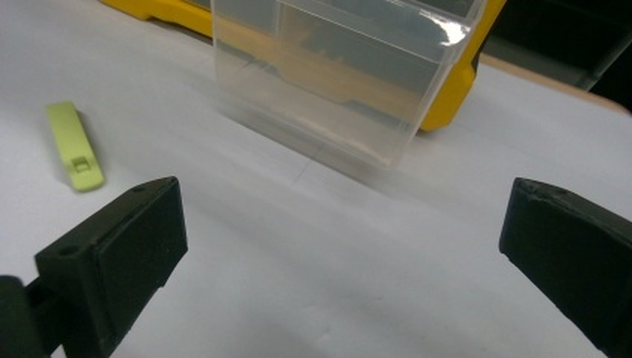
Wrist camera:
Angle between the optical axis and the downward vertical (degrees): 44°
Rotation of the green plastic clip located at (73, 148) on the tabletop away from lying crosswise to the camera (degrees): 53°
